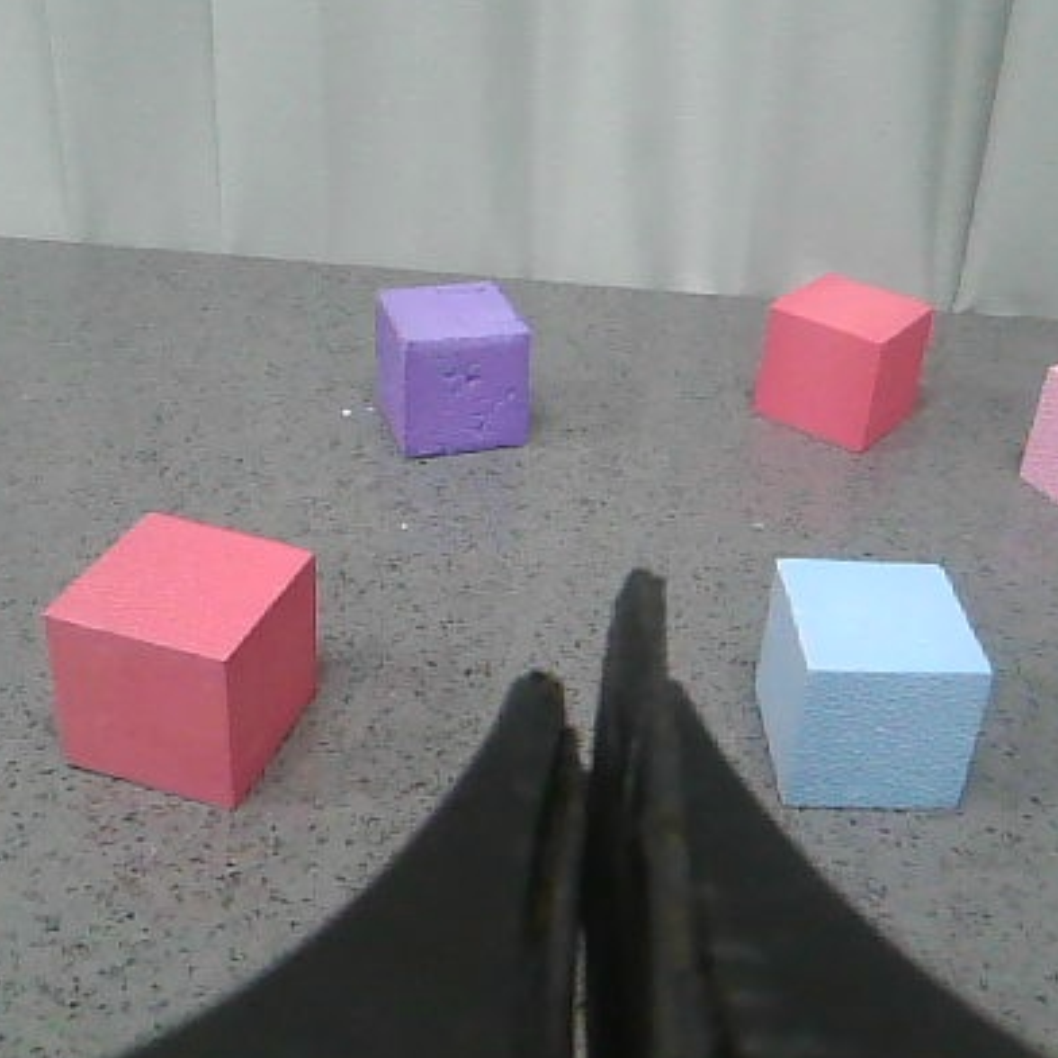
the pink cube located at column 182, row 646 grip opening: 93 mm.
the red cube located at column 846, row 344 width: 81 mm.
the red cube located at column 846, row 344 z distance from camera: 629 mm.
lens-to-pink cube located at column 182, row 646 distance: 392 mm.
